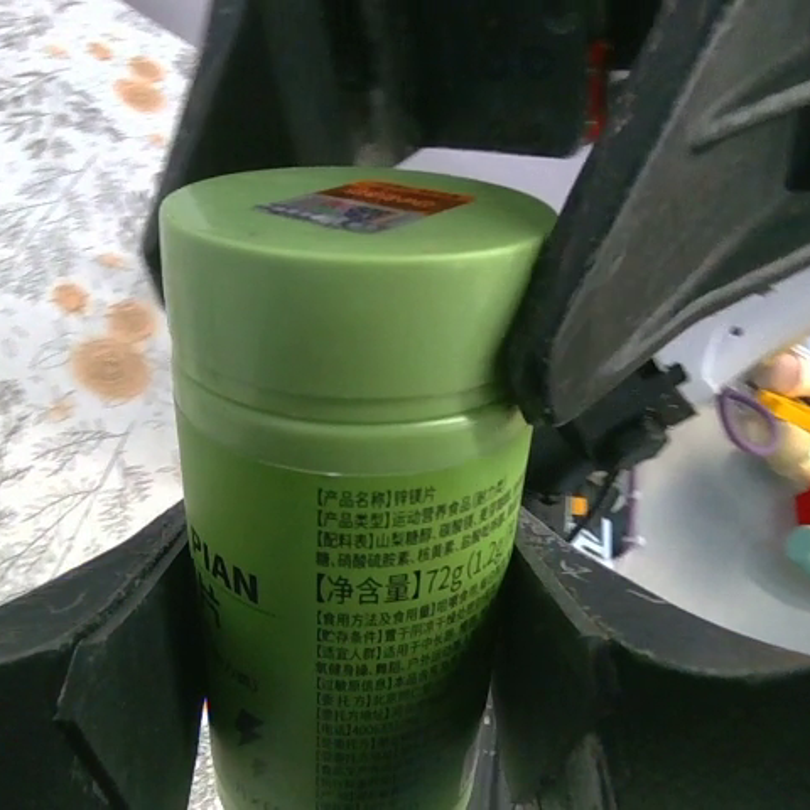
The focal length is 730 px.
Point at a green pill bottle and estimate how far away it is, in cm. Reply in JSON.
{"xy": [348, 270], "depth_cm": 7.0}
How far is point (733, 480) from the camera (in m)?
0.69
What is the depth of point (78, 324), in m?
0.44
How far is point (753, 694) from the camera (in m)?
0.04
